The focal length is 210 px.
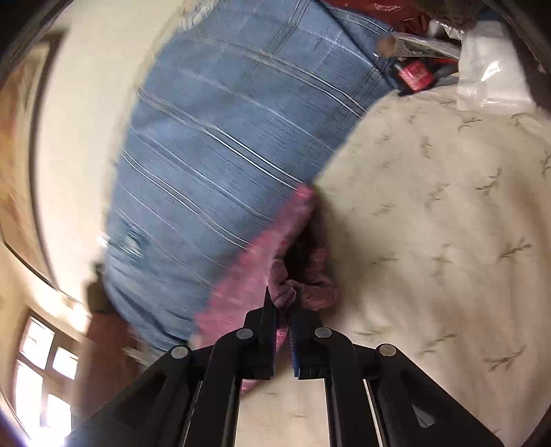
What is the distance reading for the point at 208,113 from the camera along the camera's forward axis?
0.944 feet

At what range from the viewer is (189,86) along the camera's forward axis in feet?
0.88

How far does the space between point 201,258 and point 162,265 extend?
13.4 centimetres

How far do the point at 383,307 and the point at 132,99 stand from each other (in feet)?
1.78

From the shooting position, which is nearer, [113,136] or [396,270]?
[396,270]

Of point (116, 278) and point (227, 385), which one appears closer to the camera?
point (227, 385)

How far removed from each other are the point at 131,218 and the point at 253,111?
1.281ft

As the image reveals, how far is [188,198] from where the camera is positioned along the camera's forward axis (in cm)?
37.3

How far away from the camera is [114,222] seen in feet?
1.50

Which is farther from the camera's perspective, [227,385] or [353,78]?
[353,78]

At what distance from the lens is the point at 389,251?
14.7 cm

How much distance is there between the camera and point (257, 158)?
12.17 inches

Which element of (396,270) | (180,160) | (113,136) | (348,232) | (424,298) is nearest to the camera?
(424,298)

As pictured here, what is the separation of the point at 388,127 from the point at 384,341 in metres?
0.22

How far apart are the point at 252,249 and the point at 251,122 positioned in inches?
8.31

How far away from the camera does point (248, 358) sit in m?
0.07

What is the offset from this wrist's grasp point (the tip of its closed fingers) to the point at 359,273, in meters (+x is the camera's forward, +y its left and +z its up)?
(0.037, -0.067, 0.004)

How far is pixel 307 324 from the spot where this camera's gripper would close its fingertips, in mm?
45

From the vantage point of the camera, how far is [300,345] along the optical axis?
0.07 metres

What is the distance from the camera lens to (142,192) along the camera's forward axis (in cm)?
39.2

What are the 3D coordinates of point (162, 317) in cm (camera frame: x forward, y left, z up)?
(58.1, 38.2, -27.3)

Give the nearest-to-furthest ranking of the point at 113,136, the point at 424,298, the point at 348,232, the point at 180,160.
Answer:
the point at 424,298 → the point at 348,232 → the point at 180,160 → the point at 113,136

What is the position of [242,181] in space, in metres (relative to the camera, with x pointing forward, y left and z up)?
(0.332, 0.059, 0.086)

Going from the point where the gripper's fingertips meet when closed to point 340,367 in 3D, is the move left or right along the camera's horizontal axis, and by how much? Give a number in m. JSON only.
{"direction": "right", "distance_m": 0.019}

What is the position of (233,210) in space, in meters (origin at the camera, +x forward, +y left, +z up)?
(0.362, 0.078, 0.041)

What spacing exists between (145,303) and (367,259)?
68.7 centimetres

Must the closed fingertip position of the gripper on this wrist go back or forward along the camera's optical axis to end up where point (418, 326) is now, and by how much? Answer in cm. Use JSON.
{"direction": "back", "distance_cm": 2.7}
